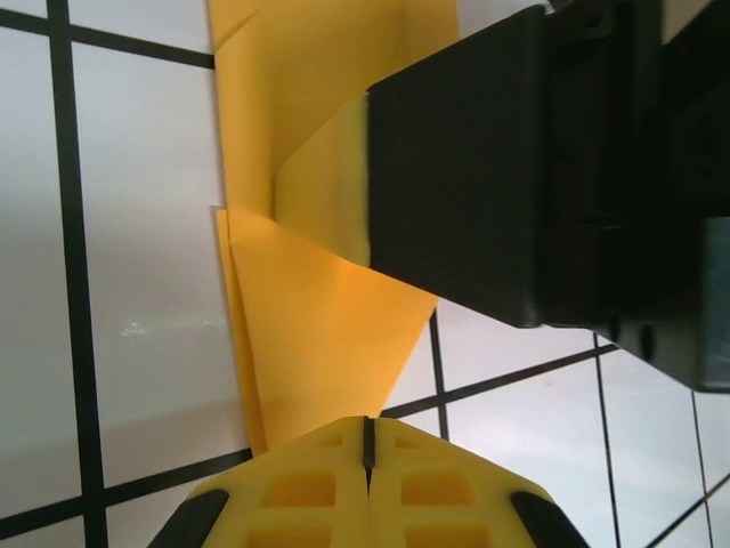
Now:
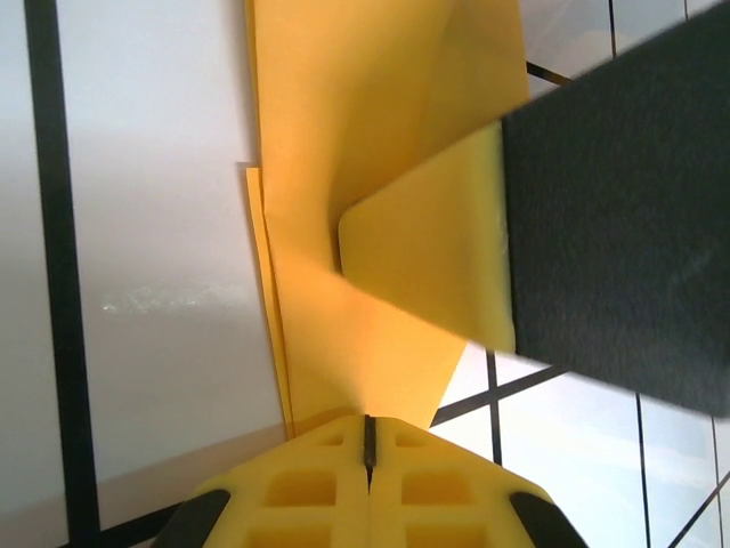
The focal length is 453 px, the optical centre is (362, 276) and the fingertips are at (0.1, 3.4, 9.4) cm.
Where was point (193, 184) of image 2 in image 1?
[175, 230]
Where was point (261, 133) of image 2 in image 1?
[226, 181]
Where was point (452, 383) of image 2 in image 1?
[397, 386]
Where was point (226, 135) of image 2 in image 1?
[200, 191]
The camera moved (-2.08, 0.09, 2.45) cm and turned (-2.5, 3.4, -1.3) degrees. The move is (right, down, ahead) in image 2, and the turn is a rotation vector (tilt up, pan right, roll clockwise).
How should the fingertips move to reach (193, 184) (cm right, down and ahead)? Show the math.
Match in image 1: (175, 230)
Lens distortion: small
With the camera's turn undone = (175, 230) rotated by (2.5, -3.4, 1.3) degrees = (143, 204)
Shift in x = 143 - 193 = -50 px
Pixels from centre = 143 - 362 = -219 px
Depth = (focal length × move right - pixels from centre × move ahead) / shift = (453 × (-2.08) - (-219) × 2.45) / (-50) = (-942.24 - (-536.55)) / (-50) = -405.69 / (-50) = 8.1 cm
Right of the camera = (x - centre x) × depth / focal length = (193 - 362) × 8.1 / 453 = -3.0 cm
Down from the camera = (y - centre y) × depth / focal length = (184 - 276) × 8.1 / 453 = -1.6 cm
Offset = (right, down, depth) - fingertips = (-3.0, -1.6, 8.1) - (0.1, 3.4, 9.4) = (-3.1, -5.0, -1.3) cm
Between the fingers? no
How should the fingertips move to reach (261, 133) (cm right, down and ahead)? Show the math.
Match in image 1: (226, 181)
Lens distortion: small
With the camera's turn undone = (226, 181) rotated by (2.5, -3.4, 1.3) degrees = (197, 155)
Shift in x = 197 - 261 = -64 px
Pixels from centre = 197 - 362 = -165 px
Depth = (focal length × move right - pixels from centre × move ahead) / shift = (453 × (-2.08) - (-165) × 2.45) / (-64) = (-942.24 - (-404.25)) / (-64) = -537.99 / (-64) = 8.4 cm
Right of the camera = (x - centre x) × depth / focal length = (261 - 362) × 8.4 / 453 = -1.9 cm
Down from the camera = (y - centre y) × depth / focal length = (133 - 276) × 8.4 / 453 = -2.7 cm
Offset = (right, down, depth) - fingertips = (-1.9, -2.7, 8.4) - (0.1, 3.4, 9.4) = (-2.0, -6.1, -1.0) cm
Between the fingers? no
